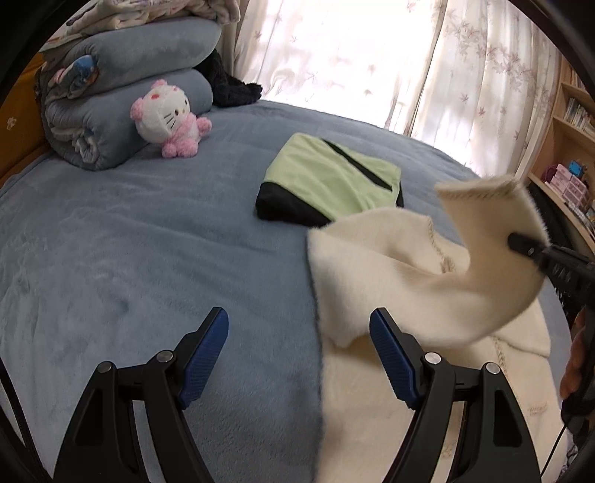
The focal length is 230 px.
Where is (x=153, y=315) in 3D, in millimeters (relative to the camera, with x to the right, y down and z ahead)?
(-156, 71, 208)

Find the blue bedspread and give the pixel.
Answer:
(130, 260)

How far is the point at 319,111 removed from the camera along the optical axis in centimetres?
103.2

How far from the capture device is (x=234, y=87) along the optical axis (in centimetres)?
84.4

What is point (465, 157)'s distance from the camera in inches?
41.79

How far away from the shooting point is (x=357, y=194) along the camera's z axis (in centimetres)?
40.9

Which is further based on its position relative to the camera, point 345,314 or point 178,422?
point 345,314

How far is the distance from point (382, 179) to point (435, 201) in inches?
8.59

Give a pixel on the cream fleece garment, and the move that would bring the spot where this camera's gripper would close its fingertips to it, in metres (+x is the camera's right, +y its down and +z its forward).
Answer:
(372, 268), offset (0.095, -0.014, 0.142)

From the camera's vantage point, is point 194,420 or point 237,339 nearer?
point 194,420

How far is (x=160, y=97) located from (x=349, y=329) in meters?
0.588

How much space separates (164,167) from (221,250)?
0.302m

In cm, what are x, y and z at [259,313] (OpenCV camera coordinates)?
(-4.0, 6.9, 24.3)

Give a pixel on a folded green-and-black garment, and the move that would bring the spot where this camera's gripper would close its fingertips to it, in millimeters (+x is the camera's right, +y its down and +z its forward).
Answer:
[327,178], offset (62, -174, 291)

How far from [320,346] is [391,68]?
135.9 cm

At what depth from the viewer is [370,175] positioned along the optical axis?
0.481 m

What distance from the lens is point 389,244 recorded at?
34.3 cm

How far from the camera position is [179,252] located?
10.96 inches

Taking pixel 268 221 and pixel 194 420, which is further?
pixel 268 221

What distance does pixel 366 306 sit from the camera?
22.4cm
